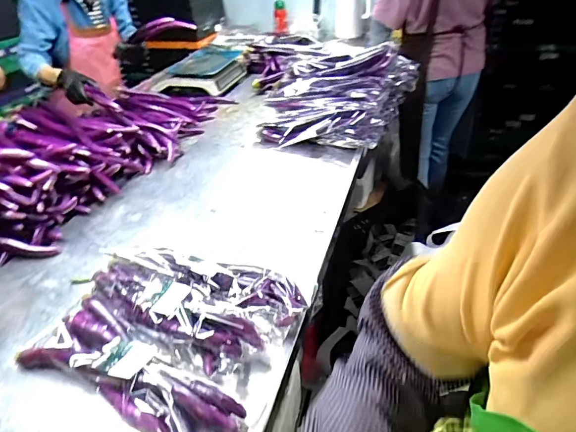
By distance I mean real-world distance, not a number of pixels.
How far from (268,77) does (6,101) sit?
137.4 cm

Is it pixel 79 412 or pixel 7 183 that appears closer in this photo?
pixel 79 412

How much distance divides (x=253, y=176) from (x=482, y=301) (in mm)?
1129

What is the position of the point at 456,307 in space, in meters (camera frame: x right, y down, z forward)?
(0.127, 0.069, 0.296)

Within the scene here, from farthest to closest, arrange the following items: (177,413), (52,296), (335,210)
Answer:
(335,210) > (52,296) > (177,413)

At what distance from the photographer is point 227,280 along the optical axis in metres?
0.723

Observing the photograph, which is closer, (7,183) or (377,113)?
(7,183)

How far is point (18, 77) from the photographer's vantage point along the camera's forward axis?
6.556 ft

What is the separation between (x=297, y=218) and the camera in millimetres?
1422

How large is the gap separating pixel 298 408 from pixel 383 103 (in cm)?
102.3

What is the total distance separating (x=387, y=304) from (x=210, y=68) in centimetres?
204.4

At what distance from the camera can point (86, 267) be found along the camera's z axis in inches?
33.48

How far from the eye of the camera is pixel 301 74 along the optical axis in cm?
143.0

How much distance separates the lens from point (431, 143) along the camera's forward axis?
2.163 meters

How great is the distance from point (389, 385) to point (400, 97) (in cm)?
133.8

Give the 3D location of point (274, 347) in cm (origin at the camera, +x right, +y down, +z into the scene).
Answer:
(-2.2, 22.0, 66.1)

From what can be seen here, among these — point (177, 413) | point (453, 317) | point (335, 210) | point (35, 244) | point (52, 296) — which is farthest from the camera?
point (335, 210)

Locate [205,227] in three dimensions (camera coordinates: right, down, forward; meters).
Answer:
(-0.269, 0.036, 1.291)

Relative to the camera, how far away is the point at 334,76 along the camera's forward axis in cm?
140.1

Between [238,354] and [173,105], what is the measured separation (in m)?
1.203

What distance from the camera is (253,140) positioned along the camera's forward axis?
53.47 inches

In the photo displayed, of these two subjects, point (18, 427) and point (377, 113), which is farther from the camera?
point (377, 113)

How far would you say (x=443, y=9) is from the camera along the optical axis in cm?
181.9
